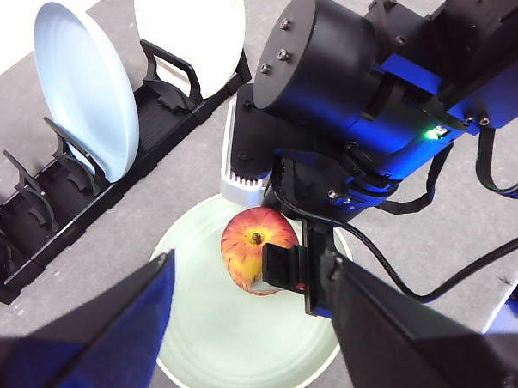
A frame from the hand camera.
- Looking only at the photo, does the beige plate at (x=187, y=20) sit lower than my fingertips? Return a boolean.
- false
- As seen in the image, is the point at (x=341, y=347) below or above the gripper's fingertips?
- below
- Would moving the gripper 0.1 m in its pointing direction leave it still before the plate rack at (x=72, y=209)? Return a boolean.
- true
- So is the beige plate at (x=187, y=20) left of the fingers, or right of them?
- left
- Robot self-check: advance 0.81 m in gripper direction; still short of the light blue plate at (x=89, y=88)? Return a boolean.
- false
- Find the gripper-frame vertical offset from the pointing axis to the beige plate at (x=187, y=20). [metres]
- 0.091 m up
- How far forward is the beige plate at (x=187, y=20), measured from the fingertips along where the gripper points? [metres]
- 0.427 m
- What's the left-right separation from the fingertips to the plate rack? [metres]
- 0.211 m to the left
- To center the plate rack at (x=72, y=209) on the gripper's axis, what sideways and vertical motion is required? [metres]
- 0.211 m to the left and 0.121 m down
